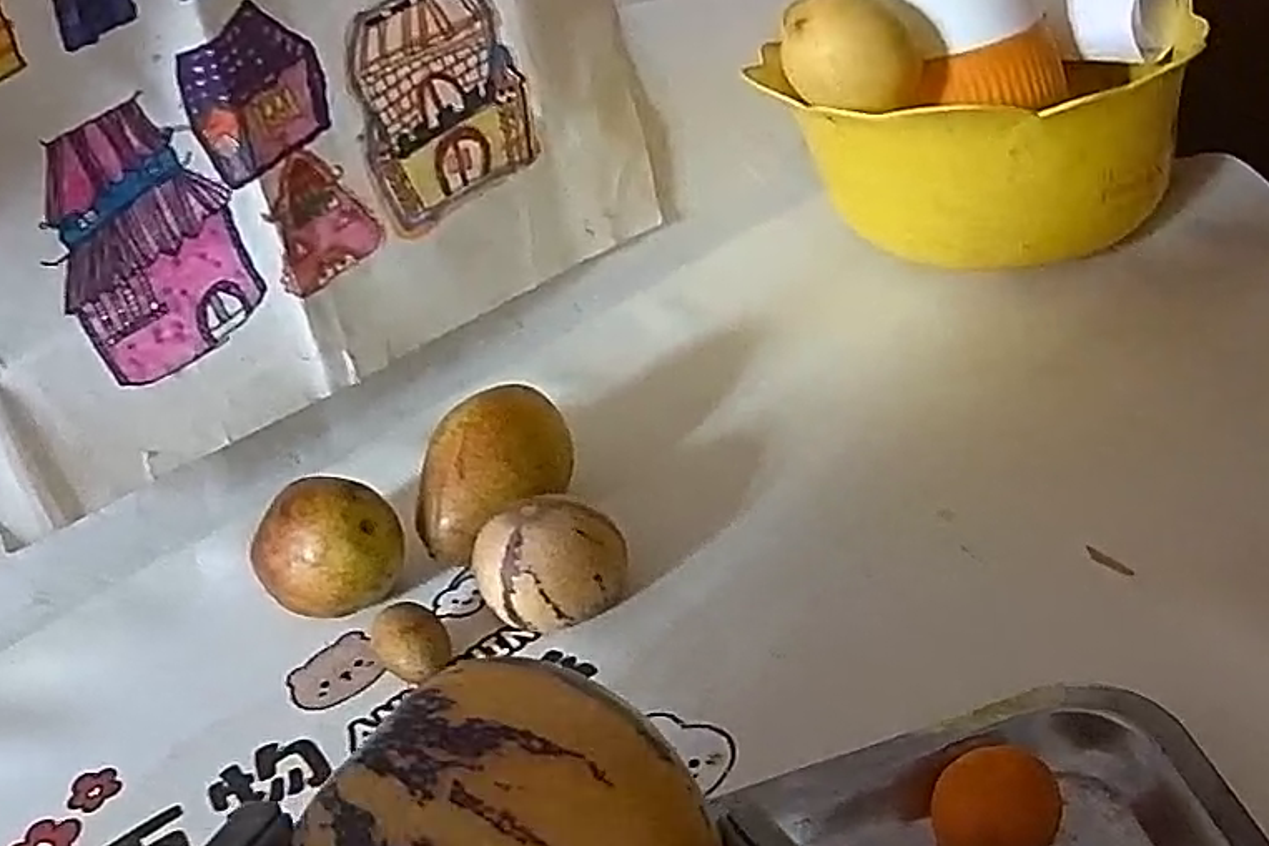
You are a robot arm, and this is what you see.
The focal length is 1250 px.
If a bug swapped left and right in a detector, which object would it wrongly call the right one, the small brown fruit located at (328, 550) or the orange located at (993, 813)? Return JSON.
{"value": "the small brown fruit"}
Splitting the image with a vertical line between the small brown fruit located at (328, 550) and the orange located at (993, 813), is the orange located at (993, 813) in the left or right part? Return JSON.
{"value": "right"}
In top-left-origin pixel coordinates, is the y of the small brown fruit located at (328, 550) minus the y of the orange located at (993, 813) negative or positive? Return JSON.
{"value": "negative"}
